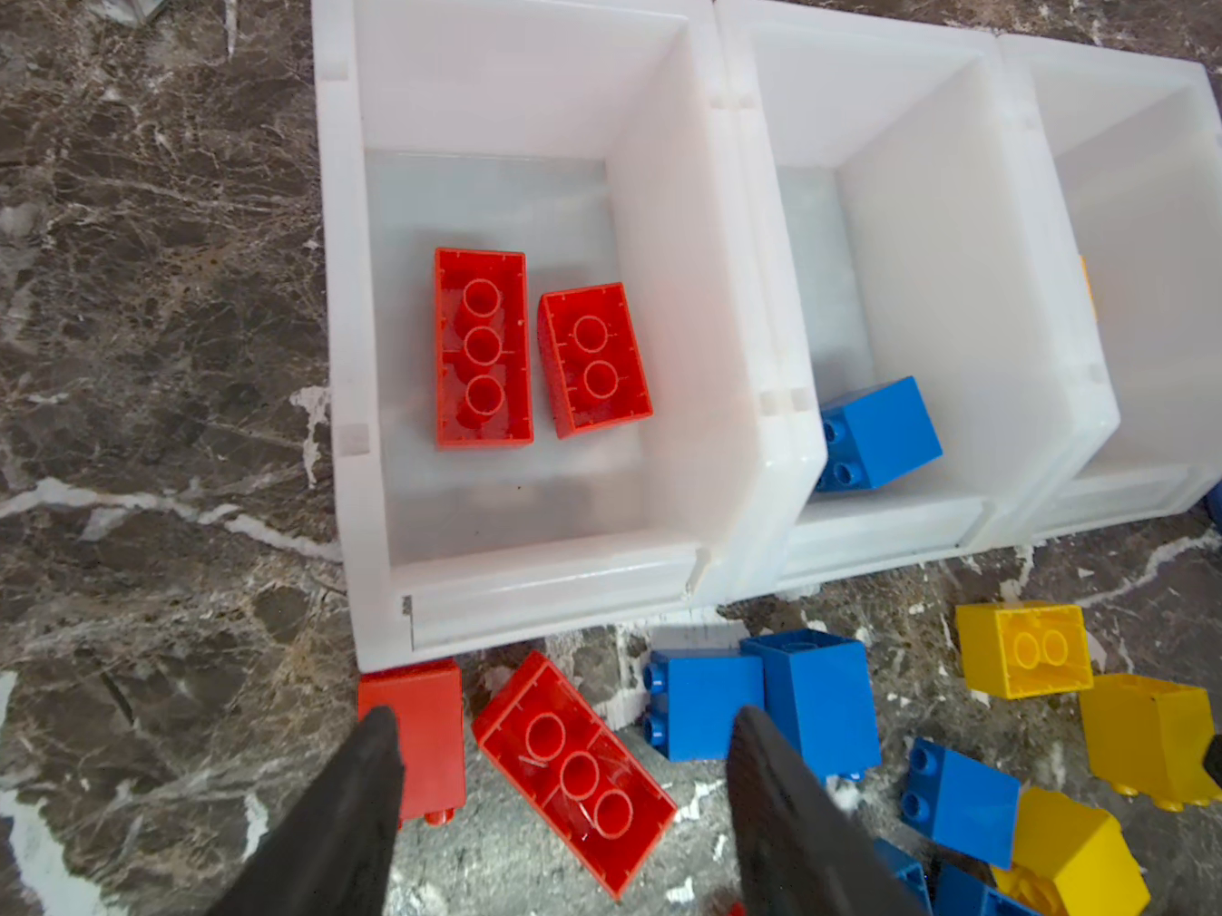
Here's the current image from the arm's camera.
If the image were flipped left-to-right, on which side of the small red lego at [477, 277] would the blue lego at [883, 441] be, right or left?
Left
Looking at a transparency of this image from the side where it reads correctly, is the blue lego at [883, 441] to the left or right?
Right
